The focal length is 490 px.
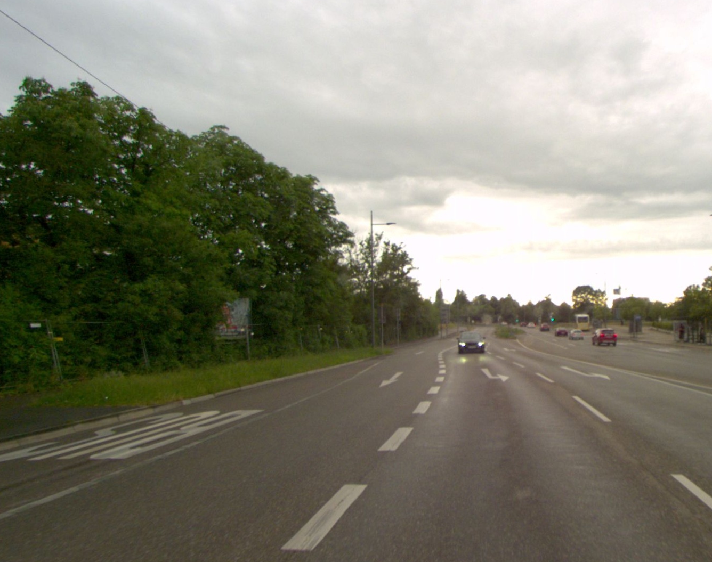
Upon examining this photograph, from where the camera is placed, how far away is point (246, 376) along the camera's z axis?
16.9 metres

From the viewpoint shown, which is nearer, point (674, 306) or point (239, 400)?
point (239, 400)

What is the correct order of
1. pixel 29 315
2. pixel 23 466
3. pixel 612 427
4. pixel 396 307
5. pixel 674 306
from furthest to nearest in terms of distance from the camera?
pixel 674 306 > pixel 396 307 > pixel 29 315 > pixel 23 466 > pixel 612 427

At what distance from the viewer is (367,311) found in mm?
49085

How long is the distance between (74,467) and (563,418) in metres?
7.45

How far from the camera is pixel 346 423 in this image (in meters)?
9.28

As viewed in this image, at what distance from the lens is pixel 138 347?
66.3 ft

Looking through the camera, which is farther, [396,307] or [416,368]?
[396,307]

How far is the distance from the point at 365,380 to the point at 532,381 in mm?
6641

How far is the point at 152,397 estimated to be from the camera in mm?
12987

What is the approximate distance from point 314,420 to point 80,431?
4.09 meters

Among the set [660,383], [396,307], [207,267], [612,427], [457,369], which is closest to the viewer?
[612,427]

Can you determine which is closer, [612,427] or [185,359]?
[612,427]

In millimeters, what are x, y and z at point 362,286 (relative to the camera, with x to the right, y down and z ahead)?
(1139, 690, 51021)

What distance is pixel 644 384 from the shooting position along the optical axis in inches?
467

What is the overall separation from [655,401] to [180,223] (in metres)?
19.1

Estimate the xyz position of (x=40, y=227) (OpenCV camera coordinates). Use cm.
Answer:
(-1073, -171, 2172)

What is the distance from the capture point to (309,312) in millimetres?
35180

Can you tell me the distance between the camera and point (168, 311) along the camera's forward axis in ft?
67.0

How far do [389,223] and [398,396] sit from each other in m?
24.9

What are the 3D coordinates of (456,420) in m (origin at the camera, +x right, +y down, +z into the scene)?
(1.88, 2.58, 8.69)

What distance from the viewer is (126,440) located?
973 cm

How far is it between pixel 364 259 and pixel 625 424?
5379cm
